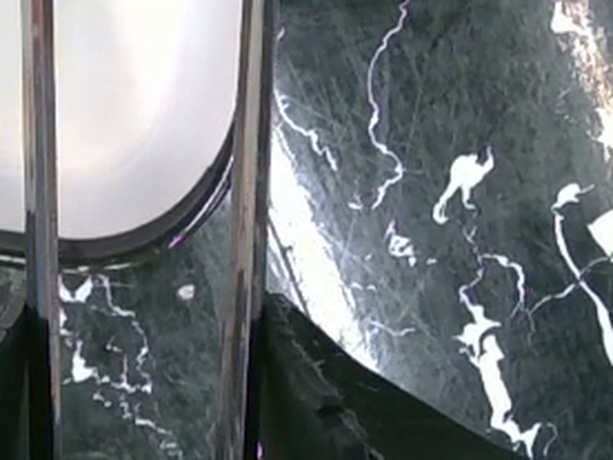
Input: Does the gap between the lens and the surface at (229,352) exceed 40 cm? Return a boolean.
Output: False
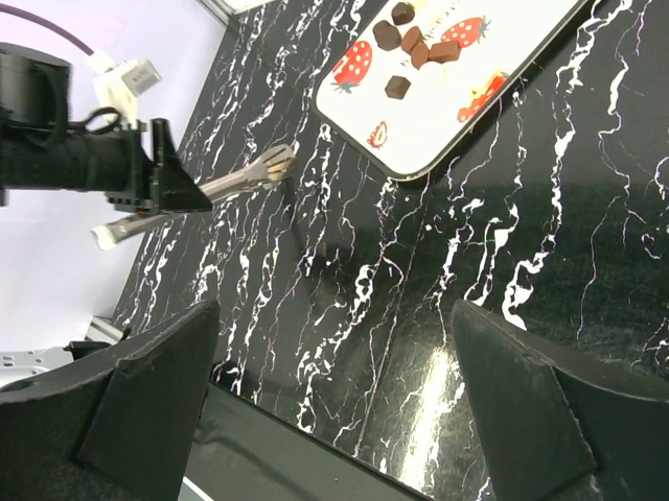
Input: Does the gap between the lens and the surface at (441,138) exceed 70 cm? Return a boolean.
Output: False
